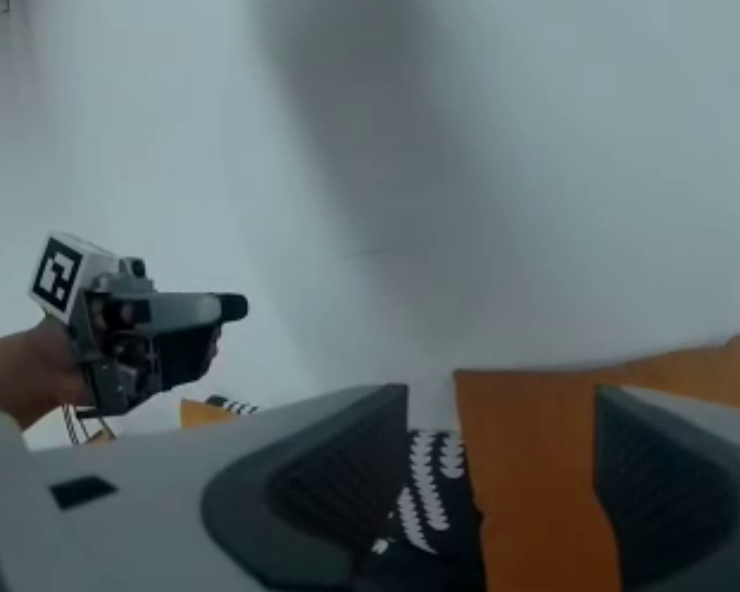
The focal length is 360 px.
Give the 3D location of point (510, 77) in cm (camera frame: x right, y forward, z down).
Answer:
(12.4, 28.4, -21.0)

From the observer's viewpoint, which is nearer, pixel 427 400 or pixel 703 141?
pixel 703 141

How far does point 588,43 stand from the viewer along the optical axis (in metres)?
0.22

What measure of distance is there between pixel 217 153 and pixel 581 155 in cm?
57.3

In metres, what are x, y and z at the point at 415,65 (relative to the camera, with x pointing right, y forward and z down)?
(0.035, 0.335, -0.243)

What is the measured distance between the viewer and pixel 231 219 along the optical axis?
663 millimetres

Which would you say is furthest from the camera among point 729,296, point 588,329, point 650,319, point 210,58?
point 210,58

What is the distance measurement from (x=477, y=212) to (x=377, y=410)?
33.5 cm

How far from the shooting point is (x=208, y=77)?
0.53 meters

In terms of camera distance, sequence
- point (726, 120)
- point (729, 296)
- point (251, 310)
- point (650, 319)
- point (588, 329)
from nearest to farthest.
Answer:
1. point (726, 120)
2. point (729, 296)
3. point (650, 319)
4. point (588, 329)
5. point (251, 310)

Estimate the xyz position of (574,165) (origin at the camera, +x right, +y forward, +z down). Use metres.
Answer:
(0.194, 0.292, -0.124)

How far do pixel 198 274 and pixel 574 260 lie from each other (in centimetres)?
78.8

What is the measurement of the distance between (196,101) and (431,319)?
0.54 meters

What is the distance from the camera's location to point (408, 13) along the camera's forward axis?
309mm

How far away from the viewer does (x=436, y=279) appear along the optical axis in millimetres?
469

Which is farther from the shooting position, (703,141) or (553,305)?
(553,305)

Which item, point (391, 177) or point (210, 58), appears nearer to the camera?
point (391, 177)

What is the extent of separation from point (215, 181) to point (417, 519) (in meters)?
0.71

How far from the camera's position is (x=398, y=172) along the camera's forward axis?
1.368 ft

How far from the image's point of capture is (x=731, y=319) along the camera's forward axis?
26.6 cm

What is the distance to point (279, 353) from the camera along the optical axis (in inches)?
31.77

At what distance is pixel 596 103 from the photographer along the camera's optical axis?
249mm

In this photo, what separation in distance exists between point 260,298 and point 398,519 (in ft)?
1.66
